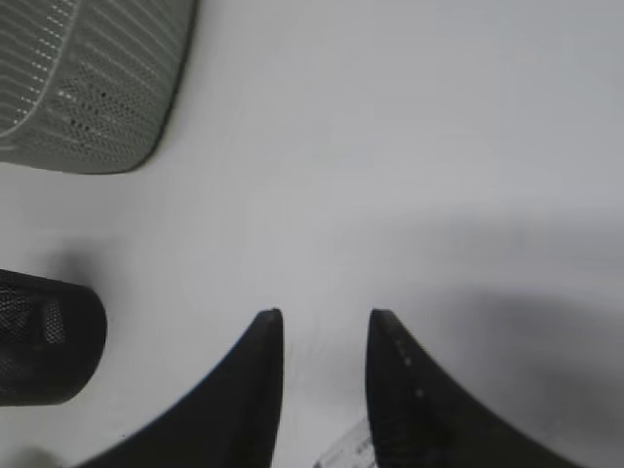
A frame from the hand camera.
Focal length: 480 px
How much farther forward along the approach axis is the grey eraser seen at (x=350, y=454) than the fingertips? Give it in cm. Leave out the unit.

6.1

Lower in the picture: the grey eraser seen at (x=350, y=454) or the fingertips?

the grey eraser seen at (x=350, y=454)

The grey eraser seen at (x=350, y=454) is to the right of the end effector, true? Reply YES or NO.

YES

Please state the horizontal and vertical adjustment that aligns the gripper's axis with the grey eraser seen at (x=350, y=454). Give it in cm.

right: 1.4, then down: 9.8

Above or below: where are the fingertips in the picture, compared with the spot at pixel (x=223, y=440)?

above

